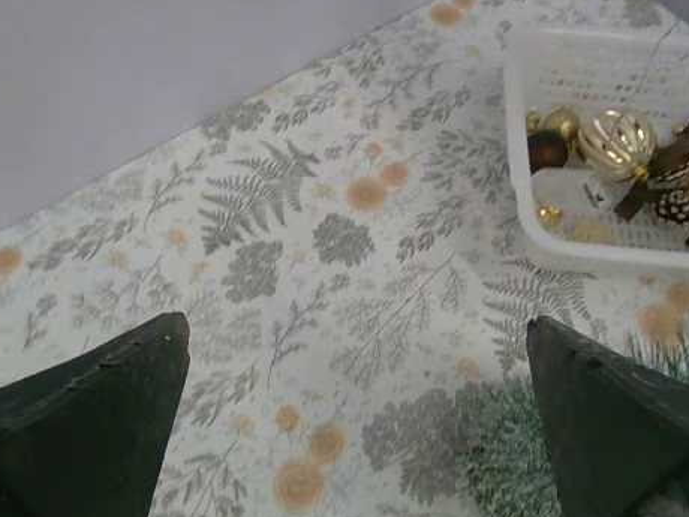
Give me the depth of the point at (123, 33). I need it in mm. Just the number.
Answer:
498
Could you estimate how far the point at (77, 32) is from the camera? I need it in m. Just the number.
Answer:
0.469
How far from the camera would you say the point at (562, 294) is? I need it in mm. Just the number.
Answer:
557
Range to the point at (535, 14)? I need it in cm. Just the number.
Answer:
73.6
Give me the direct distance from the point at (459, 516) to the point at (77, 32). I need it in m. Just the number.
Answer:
0.495
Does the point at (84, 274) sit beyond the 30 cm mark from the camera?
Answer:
Yes
